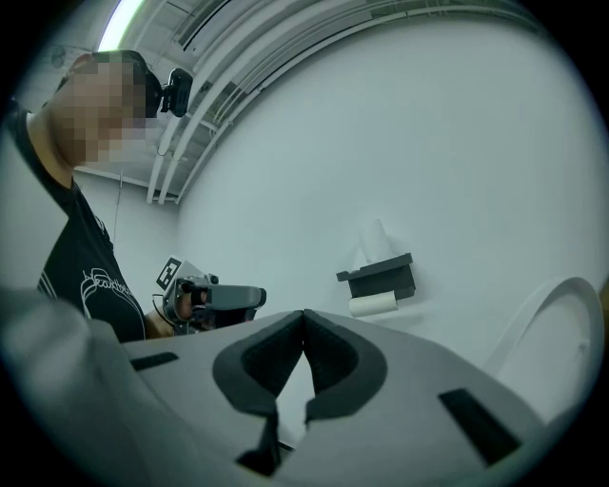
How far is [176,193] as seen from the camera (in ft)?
5.39

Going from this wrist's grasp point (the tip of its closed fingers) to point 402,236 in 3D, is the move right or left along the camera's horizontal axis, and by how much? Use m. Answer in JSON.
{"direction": "right", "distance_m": 0.264}

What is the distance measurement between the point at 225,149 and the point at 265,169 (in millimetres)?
750

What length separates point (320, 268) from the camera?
0.45 meters

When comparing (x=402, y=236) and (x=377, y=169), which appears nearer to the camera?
(x=402, y=236)

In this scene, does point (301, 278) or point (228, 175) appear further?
point (228, 175)

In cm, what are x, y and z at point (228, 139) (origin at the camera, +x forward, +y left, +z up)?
(106.7, 70.1, 93.7)

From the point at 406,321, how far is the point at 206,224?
1.33m

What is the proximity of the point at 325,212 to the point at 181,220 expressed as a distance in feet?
6.93

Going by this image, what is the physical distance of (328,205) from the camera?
0.47 m

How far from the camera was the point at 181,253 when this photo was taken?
1.42 m

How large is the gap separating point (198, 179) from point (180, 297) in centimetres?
179.0

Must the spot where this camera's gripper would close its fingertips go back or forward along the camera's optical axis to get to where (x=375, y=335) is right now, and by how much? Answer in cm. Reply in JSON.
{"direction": "back", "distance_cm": 4.3}

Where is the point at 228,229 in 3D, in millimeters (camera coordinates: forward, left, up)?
(795, 454, 68)

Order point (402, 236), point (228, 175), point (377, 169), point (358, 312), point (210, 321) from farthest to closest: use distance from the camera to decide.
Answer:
point (228, 175)
point (377, 169)
point (402, 236)
point (358, 312)
point (210, 321)

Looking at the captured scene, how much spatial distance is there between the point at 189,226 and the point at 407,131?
1849mm

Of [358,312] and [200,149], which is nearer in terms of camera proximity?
[358,312]

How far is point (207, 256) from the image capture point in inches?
36.66

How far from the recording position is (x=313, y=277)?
0.46 metres

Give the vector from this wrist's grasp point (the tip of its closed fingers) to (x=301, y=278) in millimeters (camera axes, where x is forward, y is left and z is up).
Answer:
(381, 7, -76)

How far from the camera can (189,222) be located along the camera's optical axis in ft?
4.34

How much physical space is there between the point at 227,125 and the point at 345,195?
4.352 feet

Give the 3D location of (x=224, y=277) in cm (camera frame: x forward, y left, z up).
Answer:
(76.7, 47.6, -21.3)

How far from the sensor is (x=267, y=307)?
55.5cm

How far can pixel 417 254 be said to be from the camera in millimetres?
311

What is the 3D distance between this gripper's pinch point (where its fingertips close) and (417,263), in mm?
354

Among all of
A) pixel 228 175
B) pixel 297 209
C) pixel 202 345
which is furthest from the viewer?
pixel 228 175
